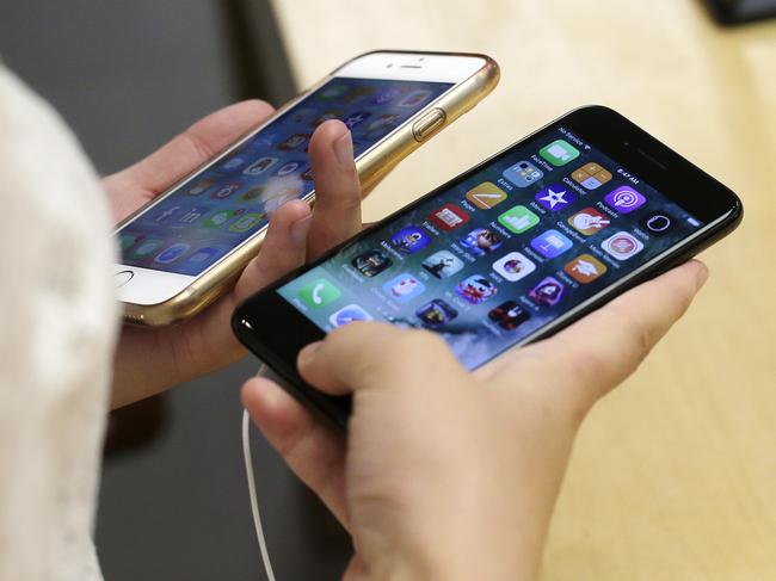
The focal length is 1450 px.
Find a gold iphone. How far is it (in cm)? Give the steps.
Pixel: (279, 173)
Edge pixels: (118, 288), (480, 55)
Span in the image = √((480 − 118)² + (288 − 55)²) = 431 px
True span ≈ 13.8 cm
Depth = focal length × true span / span in the image = 1450 × 13.8 / 431 = 46.4 cm
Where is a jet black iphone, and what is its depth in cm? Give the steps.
Pixel: (502, 249)
Edge pixels: (244, 342), (713, 178)
Span in the image = √((713 − 244)² + (342 − 178)²) = 497 px
True span ≈ 13.6 cm
Depth = focal length × true span / span in the image = 1450 × 13.6 / 497 = 39.7 cm
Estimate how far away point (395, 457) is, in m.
0.321
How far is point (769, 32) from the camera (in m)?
0.552
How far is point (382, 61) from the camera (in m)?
0.499
